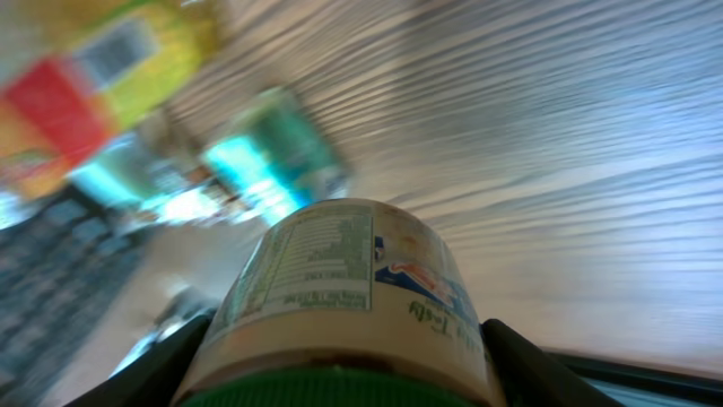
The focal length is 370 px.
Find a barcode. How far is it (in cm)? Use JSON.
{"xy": [116, 52], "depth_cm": 13.8}
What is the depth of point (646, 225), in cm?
16.9
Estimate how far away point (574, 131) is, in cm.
14.9
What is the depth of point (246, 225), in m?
0.385
